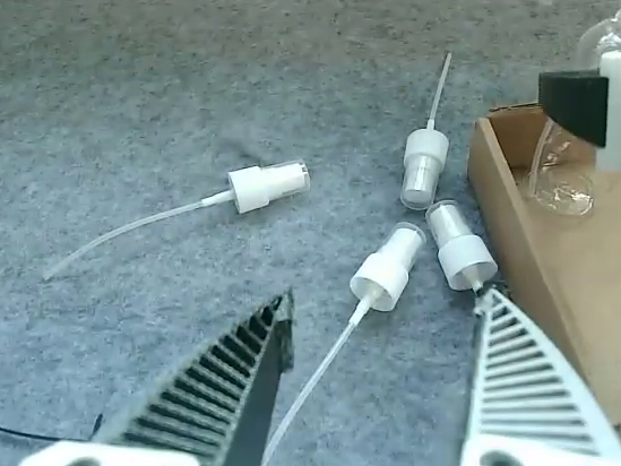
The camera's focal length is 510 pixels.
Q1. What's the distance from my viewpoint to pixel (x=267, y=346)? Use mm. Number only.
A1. 114

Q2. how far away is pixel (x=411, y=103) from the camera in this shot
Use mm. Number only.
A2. 321

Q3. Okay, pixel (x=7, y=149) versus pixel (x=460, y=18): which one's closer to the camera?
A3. pixel (x=7, y=149)

